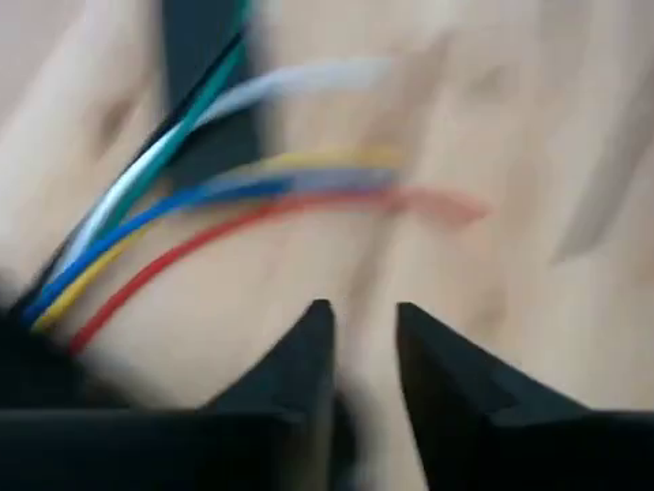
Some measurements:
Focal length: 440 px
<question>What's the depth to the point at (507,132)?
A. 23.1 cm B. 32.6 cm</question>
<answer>A. 23.1 cm</answer>
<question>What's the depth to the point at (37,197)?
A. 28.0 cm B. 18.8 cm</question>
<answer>B. 18.8 cm</answer>
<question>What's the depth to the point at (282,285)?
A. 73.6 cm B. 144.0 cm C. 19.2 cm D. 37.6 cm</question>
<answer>C. 19.2 cm</answer>
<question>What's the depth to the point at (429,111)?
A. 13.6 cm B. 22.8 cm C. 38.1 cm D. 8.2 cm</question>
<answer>B. 22.8 cm</answer>
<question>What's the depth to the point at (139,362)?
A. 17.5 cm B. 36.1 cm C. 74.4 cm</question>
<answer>A. 17.5 cm</answer>
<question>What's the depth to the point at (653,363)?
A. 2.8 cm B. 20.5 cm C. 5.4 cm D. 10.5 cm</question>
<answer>B. 20.5 cm</answer>
